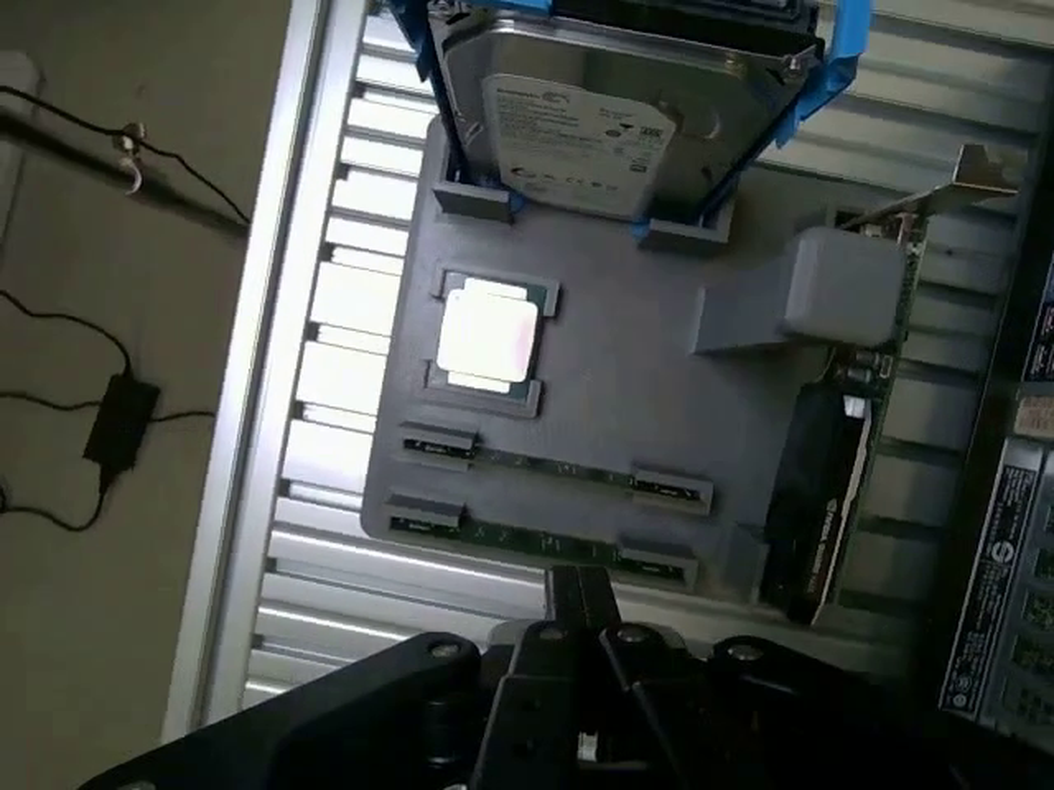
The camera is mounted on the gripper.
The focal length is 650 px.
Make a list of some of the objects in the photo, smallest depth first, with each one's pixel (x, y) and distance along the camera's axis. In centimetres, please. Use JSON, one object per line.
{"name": "silver CPU processor", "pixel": [624, 111], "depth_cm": 19.3}
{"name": "gray plastic tray", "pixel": [621, 387], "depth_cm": 30.8}
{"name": "black power adapter", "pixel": [122, 422], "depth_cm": 120.8}

